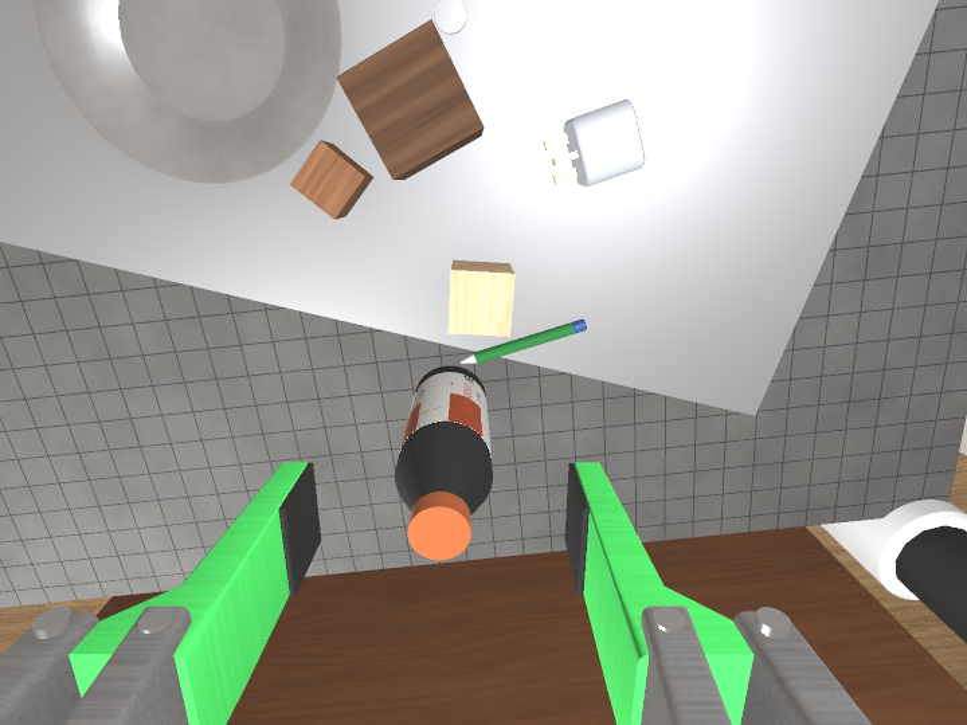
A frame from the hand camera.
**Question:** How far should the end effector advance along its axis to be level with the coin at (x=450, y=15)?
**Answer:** About 26.5 cm

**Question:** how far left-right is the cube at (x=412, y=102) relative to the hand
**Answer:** Left 2.8 cm

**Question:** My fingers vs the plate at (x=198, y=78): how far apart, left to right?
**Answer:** Left 16.8 cm

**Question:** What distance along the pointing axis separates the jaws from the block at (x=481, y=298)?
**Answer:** About 22.3 cm

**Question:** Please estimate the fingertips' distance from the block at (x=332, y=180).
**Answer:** About 25.9 cm

